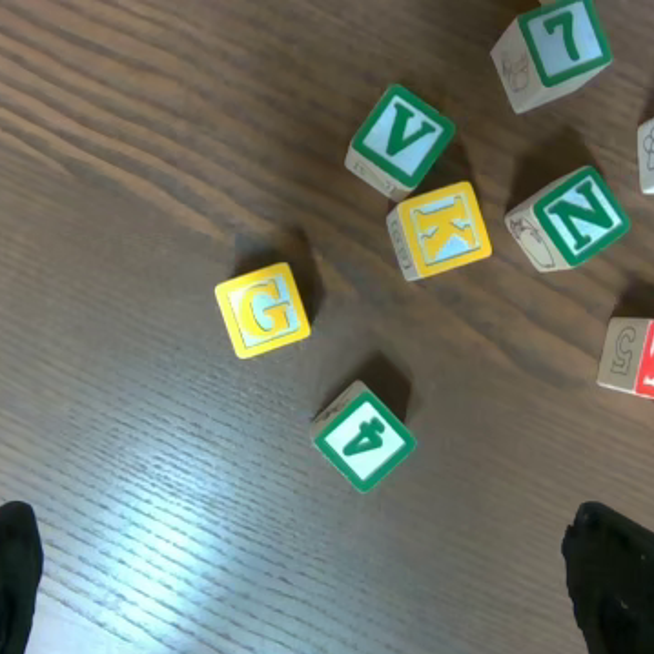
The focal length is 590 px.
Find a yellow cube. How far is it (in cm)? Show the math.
Location: (259, 299)
Edge pixels: (250, 274), (276, 348)
Size in pixels = √((276 - 250)² + (348 - 274)²) = 78 px
Real size ≈ 3.0 cm
Distance from the camera = focal length · real size / size in pixels = 590 · 3.0 / 78 = 22.7 cm
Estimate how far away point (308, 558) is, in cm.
26.0
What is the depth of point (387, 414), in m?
0.228
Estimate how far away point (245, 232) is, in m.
0.255
